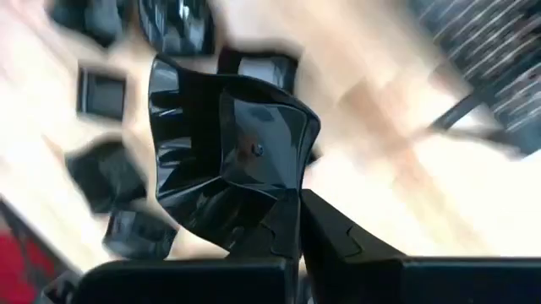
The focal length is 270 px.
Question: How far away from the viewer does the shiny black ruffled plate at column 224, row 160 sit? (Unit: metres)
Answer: approximately 0.145m

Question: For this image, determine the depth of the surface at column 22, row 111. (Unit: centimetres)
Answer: approximately 36.6cm

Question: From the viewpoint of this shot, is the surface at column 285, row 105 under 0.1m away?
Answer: no

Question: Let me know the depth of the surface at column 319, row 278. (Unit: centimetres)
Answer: approximately 7.7cm

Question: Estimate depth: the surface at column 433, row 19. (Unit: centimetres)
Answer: approximately 29.3cm

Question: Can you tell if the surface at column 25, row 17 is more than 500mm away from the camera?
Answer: no

